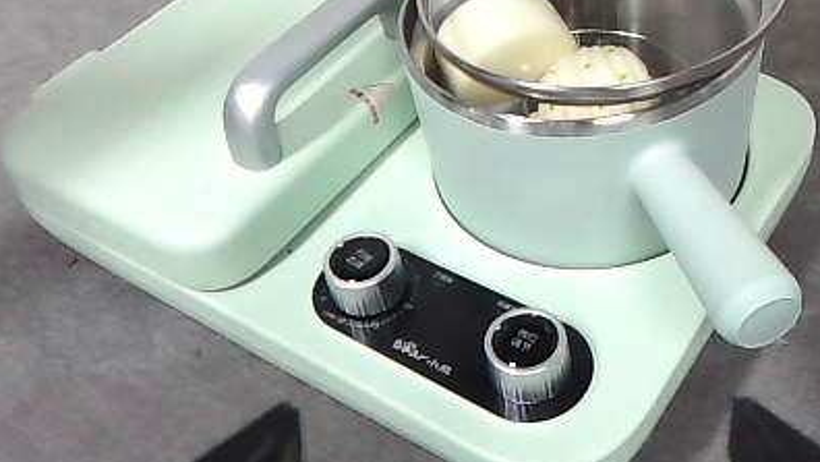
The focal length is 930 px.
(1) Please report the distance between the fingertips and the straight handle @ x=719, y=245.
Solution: 215 millimeters
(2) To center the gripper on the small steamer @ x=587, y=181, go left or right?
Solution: Right
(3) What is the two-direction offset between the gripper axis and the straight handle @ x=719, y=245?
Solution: 73 millimeters to the right, 58 millimeters down
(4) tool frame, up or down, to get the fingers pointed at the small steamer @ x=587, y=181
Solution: Down
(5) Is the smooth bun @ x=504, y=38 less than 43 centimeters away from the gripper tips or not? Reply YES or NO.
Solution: YES
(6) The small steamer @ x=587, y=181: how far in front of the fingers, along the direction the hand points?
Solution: 243 millimeters
